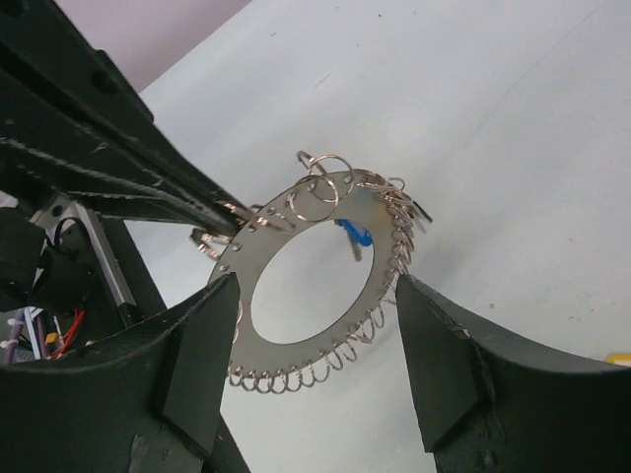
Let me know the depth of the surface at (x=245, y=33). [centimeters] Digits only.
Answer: 57.8
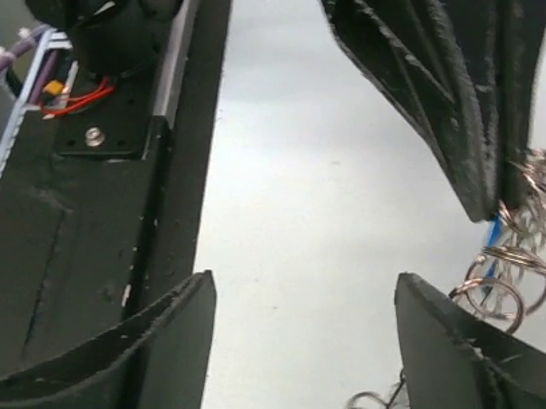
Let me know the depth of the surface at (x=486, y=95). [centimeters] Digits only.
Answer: 13.1
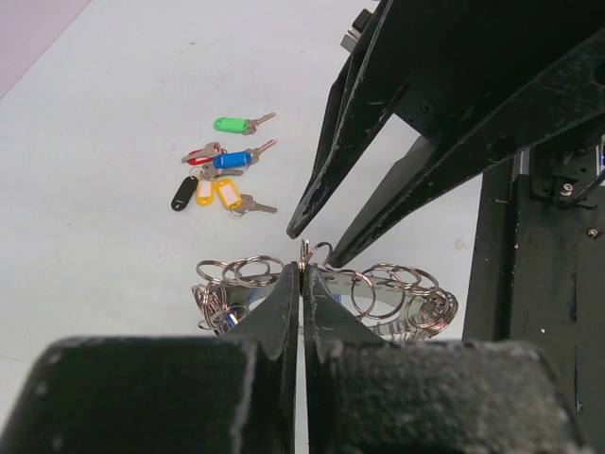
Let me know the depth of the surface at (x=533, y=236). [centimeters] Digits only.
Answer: 40.7
